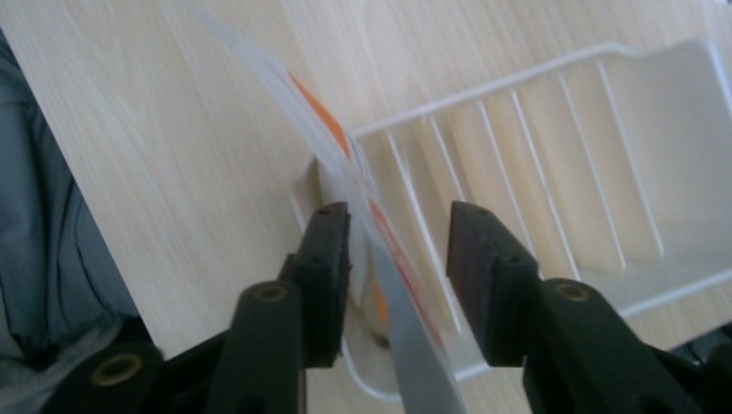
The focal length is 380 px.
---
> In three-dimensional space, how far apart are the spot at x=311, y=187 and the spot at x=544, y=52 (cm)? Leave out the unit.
20.3
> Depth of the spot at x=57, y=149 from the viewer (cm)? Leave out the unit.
33.7
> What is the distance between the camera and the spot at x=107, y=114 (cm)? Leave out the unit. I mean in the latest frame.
27.4
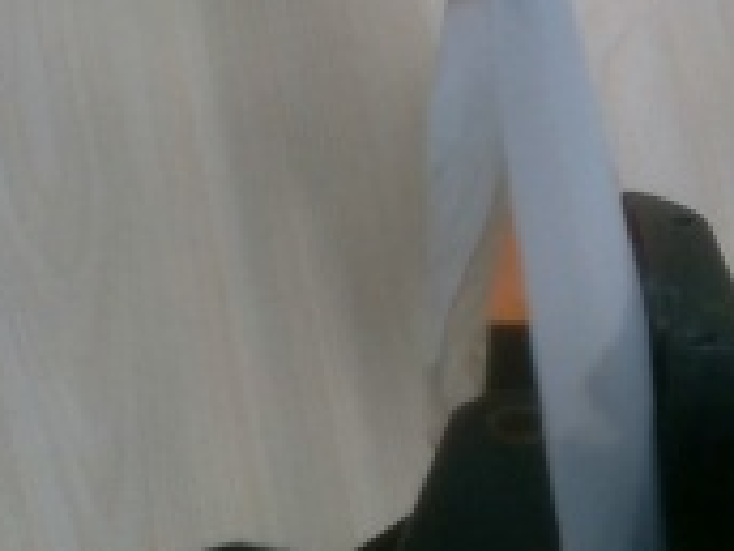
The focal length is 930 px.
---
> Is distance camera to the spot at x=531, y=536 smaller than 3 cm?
no
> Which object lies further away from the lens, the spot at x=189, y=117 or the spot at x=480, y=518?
spot at x=189, y=117
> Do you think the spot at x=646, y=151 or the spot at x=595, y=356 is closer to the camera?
spot at x=595, y=356
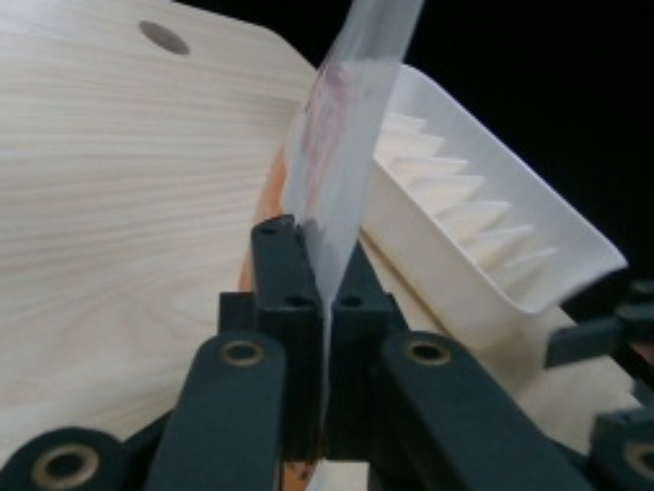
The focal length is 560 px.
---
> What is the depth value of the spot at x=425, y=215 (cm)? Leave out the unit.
38.2
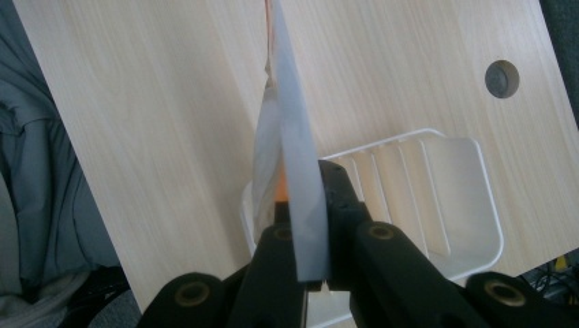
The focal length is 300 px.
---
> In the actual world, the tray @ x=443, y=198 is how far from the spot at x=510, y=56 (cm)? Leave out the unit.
21.9
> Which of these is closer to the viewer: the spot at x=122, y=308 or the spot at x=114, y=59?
spot at x=114, y=59
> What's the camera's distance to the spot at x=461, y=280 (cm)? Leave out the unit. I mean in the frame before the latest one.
37.4
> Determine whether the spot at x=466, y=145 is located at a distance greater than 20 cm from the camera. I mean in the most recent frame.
yes
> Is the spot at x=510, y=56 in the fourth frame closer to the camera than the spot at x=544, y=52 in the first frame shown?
no
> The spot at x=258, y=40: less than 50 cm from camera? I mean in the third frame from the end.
yes
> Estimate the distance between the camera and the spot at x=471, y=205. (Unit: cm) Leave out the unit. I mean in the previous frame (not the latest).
42.5
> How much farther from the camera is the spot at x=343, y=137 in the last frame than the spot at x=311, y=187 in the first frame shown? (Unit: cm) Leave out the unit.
7.6
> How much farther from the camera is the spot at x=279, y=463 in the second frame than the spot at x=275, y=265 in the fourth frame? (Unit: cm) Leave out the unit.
25.2
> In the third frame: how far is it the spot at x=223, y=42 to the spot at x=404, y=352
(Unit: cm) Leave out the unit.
54.3
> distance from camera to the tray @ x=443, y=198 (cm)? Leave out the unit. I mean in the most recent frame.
32.2
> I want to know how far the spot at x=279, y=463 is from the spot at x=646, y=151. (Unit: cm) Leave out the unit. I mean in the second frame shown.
15.8
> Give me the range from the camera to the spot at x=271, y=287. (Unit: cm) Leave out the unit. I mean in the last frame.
5.7
